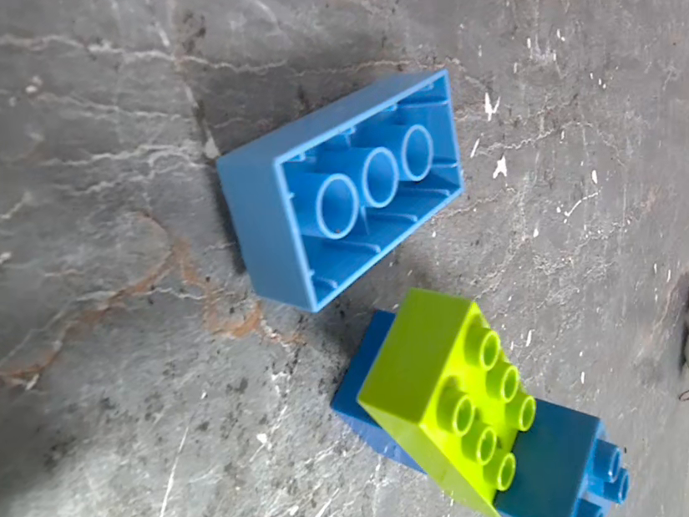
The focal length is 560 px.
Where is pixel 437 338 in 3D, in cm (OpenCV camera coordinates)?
(2.2, 1.8, 13.5)

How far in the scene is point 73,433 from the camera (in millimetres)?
103

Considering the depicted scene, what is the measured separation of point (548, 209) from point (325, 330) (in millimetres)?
153

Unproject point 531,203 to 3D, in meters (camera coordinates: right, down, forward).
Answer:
(0.081, -0.023, 0.250)

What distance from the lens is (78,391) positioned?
0.103m

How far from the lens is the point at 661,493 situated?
518 mm

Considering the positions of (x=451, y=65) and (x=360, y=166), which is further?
(x=451, y=65)

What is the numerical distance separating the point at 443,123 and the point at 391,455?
0.313 feet

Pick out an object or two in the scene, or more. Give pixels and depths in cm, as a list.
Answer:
- lime-green lego brick (435, 392): 12.8 cm
- overturned long blue brick (341, 191): 12.3 cm

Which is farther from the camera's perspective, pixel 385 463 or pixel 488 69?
pixel 488 69

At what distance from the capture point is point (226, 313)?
5.05 inches

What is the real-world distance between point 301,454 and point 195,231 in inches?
2.64

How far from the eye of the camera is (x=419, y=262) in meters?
0.187

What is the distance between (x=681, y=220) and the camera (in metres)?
0.479

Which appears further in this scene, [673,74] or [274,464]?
[673,74]

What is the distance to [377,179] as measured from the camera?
133 millimetres

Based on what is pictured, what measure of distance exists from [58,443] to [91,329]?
0.79 inches

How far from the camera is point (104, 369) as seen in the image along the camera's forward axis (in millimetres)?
107
